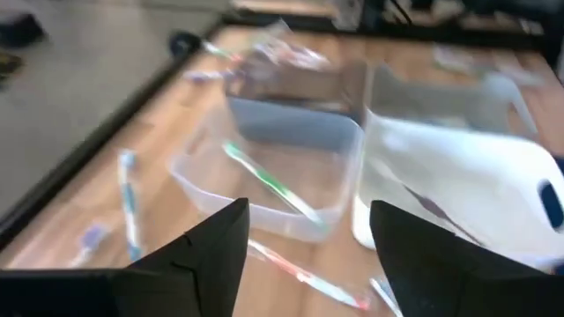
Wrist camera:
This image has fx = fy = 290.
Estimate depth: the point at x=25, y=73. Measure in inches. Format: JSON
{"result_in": 84.5}
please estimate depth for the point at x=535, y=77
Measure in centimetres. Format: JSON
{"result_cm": 55.6}
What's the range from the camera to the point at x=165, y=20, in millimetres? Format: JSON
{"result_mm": 2481}
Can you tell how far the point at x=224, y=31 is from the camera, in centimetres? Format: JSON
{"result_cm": 73.1}
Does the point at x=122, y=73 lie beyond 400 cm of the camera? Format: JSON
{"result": false}
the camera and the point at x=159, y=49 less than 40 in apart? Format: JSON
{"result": false}
